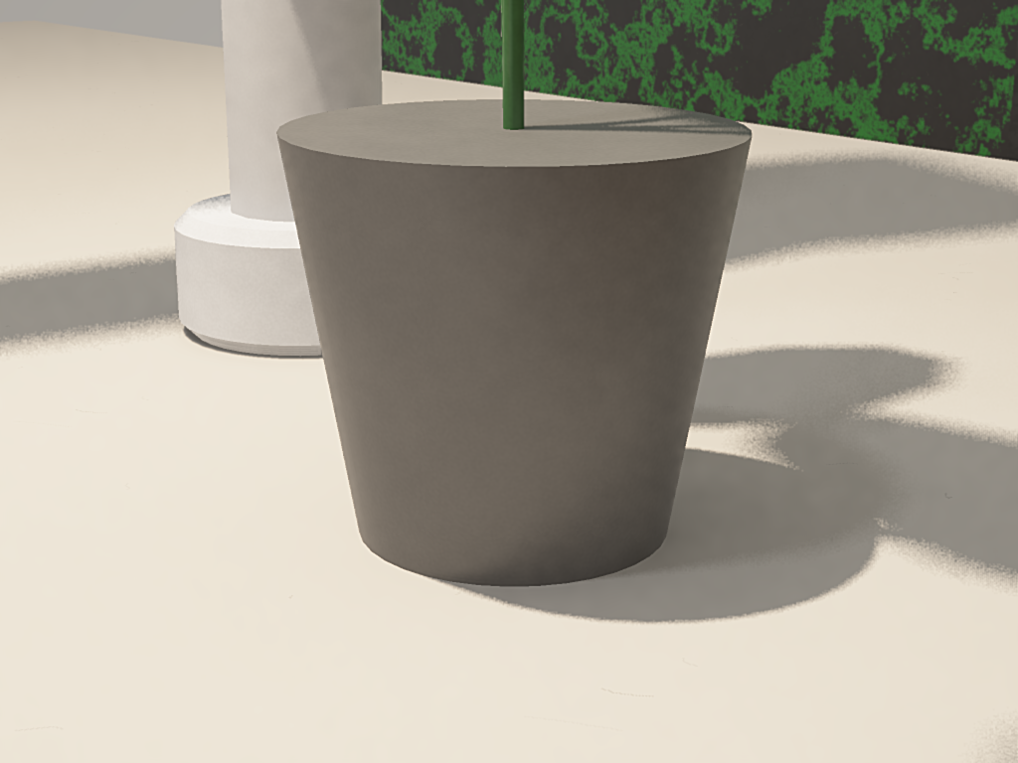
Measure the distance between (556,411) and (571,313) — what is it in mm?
19

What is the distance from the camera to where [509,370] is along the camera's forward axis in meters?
0.283

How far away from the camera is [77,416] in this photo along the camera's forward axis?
1.308 ft

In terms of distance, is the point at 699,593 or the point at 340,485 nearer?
the point at 699,593

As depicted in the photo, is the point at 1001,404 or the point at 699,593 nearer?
the point at 699,593

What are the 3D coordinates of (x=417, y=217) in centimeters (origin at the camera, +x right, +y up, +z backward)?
(-1.5, 2.7, -27.4)

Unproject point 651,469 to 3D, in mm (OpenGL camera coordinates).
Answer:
(26, -16, -304)

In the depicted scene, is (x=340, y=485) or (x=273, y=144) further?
(x=273, y=144)

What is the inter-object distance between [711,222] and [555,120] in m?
0.046

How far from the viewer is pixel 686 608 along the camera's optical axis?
0.963ft

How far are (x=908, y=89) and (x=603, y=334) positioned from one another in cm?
335.3

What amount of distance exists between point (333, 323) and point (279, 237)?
147mm

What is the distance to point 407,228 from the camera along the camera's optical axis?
276 mm

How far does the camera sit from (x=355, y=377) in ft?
0.979

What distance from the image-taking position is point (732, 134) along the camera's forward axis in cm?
30.2

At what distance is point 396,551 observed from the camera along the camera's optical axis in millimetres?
310

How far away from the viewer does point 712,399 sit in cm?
41.3

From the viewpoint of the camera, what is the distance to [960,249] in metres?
0.586

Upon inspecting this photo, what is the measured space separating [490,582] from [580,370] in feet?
0.150

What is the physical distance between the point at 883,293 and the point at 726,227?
0.782ft

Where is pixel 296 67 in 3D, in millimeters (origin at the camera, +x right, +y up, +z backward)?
(-57, 85, -440)

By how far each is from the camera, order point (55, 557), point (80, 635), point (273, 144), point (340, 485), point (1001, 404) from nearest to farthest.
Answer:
1. point (80, 635)
2. point (55, 557)
3. point (340, 485)
4. point (1001, 404)
5. point (273, 144)

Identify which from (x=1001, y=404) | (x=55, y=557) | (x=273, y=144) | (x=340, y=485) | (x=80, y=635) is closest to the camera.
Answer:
(x=80, y=635)
